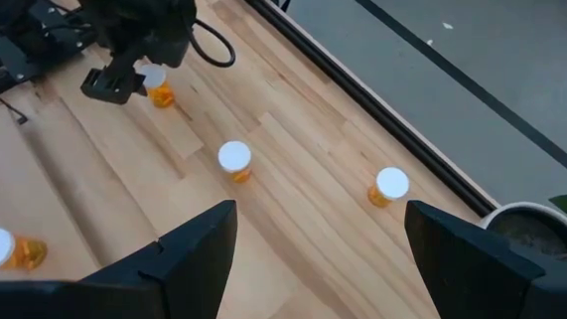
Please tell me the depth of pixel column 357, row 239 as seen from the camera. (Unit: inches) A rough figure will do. 19
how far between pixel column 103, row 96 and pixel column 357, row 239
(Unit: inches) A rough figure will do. 16
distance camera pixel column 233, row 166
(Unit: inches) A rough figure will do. 18
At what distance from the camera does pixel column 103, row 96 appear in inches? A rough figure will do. 16
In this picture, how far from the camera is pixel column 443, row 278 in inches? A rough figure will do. 3
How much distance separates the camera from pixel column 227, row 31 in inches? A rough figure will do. 25
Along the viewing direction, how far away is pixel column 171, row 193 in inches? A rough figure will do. 20
